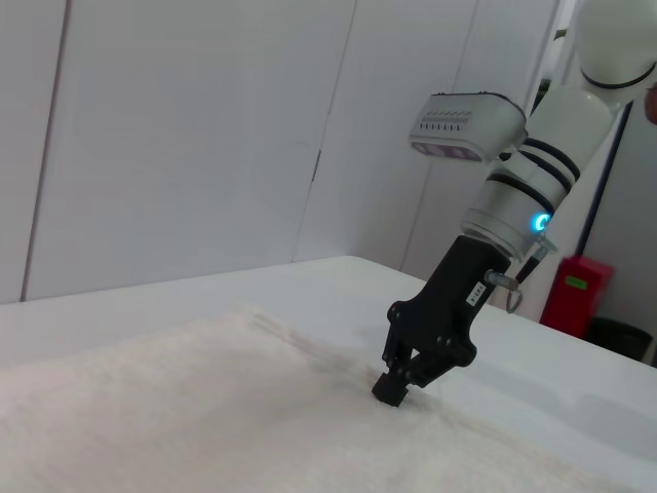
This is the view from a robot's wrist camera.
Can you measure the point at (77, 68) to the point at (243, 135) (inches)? 8.6
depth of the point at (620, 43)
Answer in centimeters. 46.3
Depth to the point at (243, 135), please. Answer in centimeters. 67.7
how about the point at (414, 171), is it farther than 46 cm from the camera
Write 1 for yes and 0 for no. 1
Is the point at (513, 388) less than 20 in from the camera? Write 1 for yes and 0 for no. 0
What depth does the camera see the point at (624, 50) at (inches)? 18.3
